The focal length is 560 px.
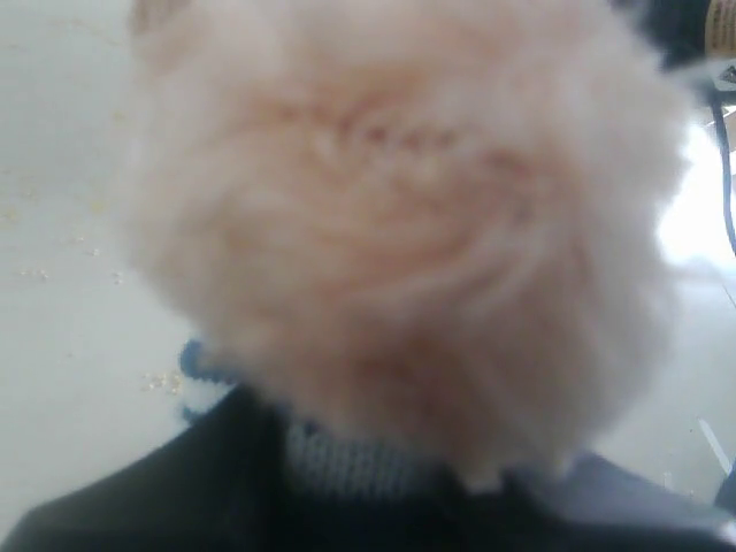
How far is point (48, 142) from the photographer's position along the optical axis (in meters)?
0.244

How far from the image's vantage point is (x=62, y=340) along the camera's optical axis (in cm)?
21.3

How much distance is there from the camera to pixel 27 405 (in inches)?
7.73

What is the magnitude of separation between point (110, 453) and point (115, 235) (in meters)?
0.090

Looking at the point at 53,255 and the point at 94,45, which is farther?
the point at 94,45

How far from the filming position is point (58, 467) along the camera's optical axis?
7.63 inches

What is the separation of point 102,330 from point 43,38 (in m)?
0.144

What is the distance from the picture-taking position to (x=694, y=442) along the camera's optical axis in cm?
51.0

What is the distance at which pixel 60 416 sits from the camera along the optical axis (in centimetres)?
20.1

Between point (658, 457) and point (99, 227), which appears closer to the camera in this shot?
point (99, 227)

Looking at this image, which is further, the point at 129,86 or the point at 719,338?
the point at 719,338

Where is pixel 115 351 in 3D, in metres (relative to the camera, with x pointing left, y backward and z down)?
(0.098, -0.223, 0.040)

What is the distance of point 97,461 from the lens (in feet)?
0.663

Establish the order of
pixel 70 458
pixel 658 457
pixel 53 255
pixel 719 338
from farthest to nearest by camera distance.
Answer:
pixel 719 338 > pixel 658 457 > pixel 53 255 > pixel 70 458

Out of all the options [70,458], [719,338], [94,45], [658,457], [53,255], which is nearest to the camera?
[70,458]

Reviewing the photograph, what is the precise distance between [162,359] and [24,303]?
2.14 inches

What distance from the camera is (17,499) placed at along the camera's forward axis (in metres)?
0.183

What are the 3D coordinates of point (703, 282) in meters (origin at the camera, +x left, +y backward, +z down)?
(-0.424, -0.719, 0.040)

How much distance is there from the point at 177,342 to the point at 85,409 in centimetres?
4.4

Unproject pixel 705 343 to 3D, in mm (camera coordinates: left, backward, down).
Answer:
(-377, -634, 103)

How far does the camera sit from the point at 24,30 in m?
0.262

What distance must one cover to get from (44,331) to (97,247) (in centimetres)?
4.2

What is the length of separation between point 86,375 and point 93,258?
4.9 cm
